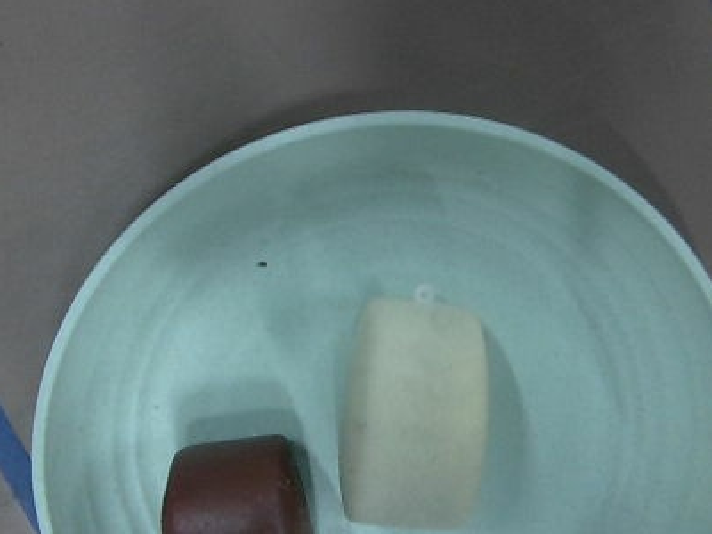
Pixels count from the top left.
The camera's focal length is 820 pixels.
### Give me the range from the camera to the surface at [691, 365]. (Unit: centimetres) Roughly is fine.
24 centimeters.

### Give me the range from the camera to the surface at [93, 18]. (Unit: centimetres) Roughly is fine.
22 centimeters.

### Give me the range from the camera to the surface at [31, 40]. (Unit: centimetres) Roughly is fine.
23 centimeters.

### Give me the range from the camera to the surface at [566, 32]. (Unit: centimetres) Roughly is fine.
23 centimeters.

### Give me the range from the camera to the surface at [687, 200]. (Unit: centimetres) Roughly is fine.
24 centimeters.

